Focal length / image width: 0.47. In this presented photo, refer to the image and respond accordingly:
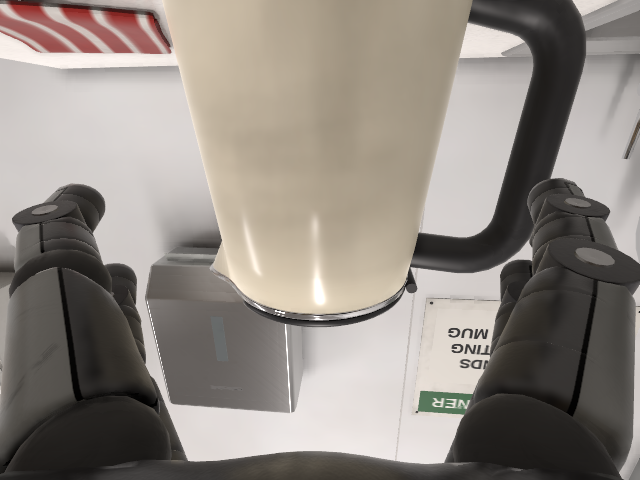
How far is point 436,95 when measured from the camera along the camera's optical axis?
0.139 meters

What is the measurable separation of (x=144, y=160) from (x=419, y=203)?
65.2 centimetres

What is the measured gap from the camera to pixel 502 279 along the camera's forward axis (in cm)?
13.4

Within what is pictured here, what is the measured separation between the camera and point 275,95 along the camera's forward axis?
12.0 centimetres

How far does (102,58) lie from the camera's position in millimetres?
507

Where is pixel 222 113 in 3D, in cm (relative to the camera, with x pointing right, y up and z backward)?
(-4.1, 5.3, -13.3)

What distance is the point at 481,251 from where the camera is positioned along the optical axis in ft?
0.639

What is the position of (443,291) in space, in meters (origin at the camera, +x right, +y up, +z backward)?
(0.270, -0.113, -0.691)

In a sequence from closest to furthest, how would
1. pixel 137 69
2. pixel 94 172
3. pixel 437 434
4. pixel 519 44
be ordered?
pixel 519 44 < pixel 137 69 < pixel 94 172 < pixel 437 434

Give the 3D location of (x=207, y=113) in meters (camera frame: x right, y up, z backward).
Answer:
(-0.050, 0.056, -0.140)

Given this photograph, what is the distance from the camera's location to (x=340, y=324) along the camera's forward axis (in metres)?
0.172

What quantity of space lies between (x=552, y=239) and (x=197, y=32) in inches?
5.59

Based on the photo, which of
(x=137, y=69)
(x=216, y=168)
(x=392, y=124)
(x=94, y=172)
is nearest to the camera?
(x=392, y=124)

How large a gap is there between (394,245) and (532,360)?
0.379 ft

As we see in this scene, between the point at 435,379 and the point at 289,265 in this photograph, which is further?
the point at 435,379

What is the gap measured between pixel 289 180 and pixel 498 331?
0.097m

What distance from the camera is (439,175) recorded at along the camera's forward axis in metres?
0.605

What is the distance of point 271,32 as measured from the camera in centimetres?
11.1

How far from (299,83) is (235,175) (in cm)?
5.0

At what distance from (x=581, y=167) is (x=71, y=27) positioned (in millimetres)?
774

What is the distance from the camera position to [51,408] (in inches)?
1.64

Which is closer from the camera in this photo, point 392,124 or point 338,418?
point 392,124

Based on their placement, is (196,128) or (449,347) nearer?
(196,128)
